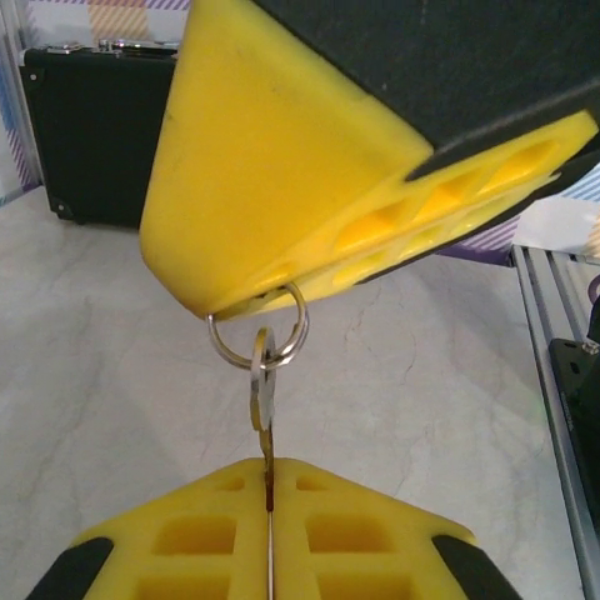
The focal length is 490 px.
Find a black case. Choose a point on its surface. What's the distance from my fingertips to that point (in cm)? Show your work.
Where the fingertips would meet: at (270, 487), depth ~ 9.3 cm
Black case: at (94, 99), depth ~ 54.6 cm
Ahead = object depth - fingertip depth = 54.6 - 9.3 = 45.3 cm
Right of the fingertips ~ -19.4 cm
Down from the fingertips ~ -26.2 cm
Distance = sqrt(ahead**2 + right**2 + down**2) = sqrt(45.3**2 + (-19.4)**2 + (-26.2)**2) = 55.8 cm
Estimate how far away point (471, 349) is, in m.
0.48
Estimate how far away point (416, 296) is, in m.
0.56
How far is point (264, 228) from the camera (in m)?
0.06
